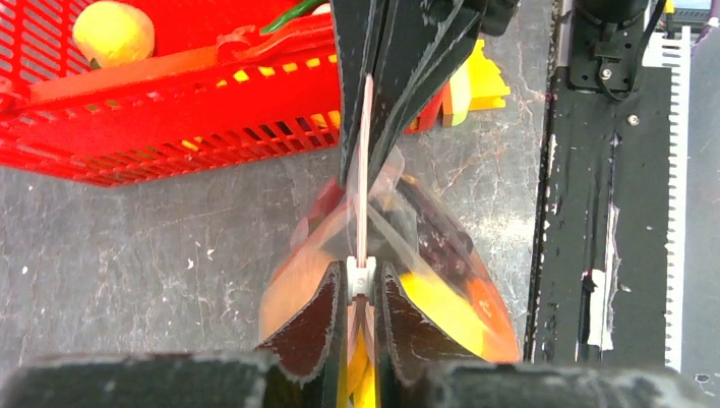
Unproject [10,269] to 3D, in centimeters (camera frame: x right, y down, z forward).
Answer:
(-40.2, 7.5, 50.7)

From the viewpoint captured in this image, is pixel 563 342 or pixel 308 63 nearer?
pixel 308 63

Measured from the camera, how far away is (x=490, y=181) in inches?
17.62

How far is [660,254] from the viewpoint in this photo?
0.404 m

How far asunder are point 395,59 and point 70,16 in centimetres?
53.1

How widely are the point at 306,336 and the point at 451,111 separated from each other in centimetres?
38.7

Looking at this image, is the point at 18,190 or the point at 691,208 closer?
the point at 691,208

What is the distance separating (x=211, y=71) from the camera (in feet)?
0.833

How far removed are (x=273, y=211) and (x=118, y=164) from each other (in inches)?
6.04

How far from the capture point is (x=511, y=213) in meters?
0.437

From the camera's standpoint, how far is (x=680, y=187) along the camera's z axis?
416mm

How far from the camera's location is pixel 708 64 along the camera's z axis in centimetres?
44.0

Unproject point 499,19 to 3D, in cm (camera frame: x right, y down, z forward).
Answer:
(5.2, -6.8, 16.3)

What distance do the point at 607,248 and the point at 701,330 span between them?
0.104 m

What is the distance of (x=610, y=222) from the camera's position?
0.418 m

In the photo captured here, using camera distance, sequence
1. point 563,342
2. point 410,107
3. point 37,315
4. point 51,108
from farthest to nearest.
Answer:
1. point 37,315
2. point 563,342
3. point 51,108
4. point 410,107

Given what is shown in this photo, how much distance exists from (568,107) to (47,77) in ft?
1.769

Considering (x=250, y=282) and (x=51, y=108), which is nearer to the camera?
(x=51, y=108)

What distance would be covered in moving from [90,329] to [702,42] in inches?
28.08

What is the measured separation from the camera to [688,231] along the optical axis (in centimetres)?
40.5

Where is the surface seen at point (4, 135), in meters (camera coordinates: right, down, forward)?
(-0.256, -0.049, 0.319)

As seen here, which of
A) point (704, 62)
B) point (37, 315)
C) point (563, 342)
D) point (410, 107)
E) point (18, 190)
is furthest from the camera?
point (18, 190)

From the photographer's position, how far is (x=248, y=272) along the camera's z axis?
0.463 m
